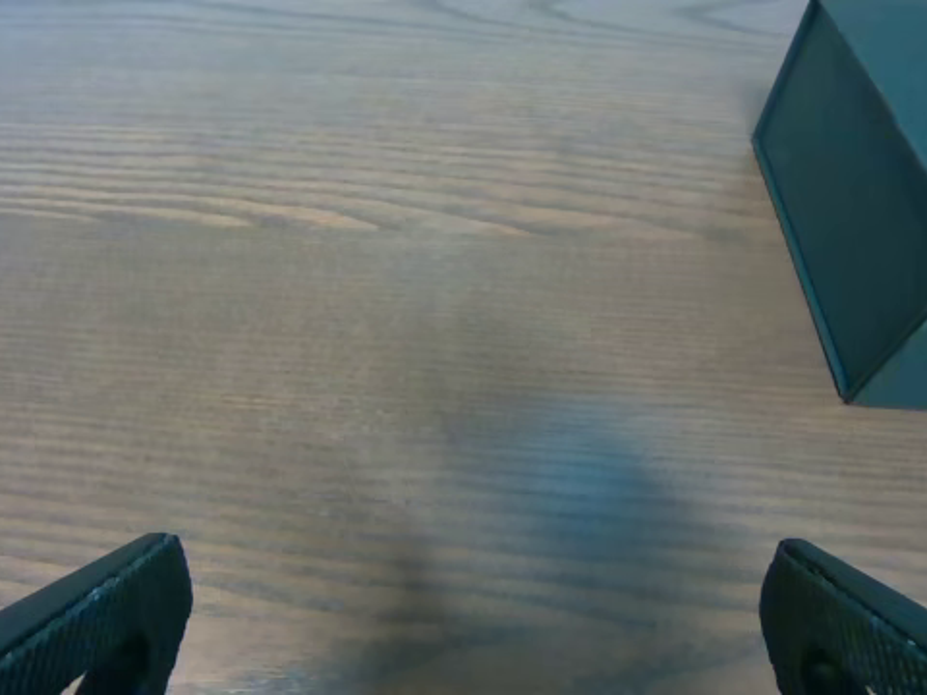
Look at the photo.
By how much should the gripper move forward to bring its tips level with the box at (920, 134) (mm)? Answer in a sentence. The forward offset of the box at (920, 134) from the gripper's fingertips along the approach axis is 164 mm.
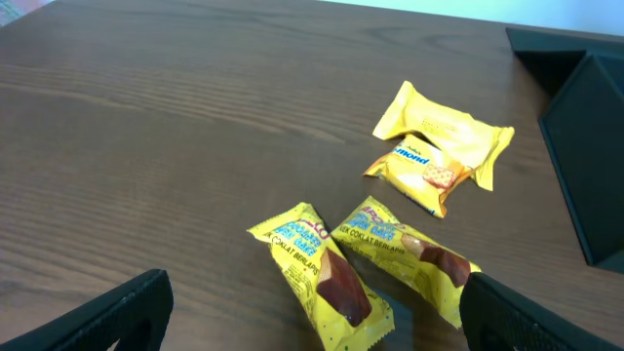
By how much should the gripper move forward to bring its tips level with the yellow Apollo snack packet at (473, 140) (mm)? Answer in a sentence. The forward offset of the yellow Apollo snack packet at (473, 140) from the gripper's fingertips along the approach axis is 194 mm.
